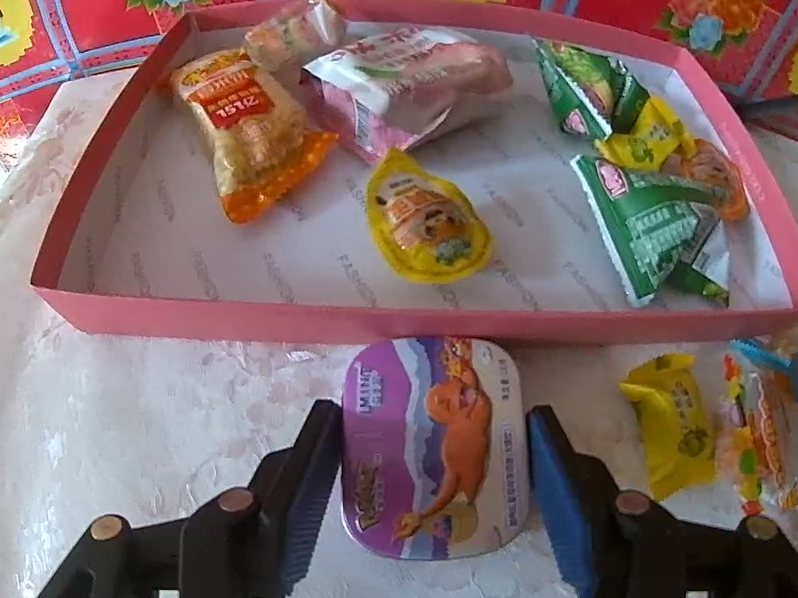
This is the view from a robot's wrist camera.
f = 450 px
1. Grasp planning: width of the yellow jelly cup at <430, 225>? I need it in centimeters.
4.5 cm
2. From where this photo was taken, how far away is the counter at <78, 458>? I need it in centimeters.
10.6 cm
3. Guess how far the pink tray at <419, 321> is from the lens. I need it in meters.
0.117 m
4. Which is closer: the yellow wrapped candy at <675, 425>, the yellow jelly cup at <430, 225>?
the yellow wrapped candy
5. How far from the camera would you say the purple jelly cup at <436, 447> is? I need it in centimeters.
10.6 cm
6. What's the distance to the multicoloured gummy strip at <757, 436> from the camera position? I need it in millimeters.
102 mm
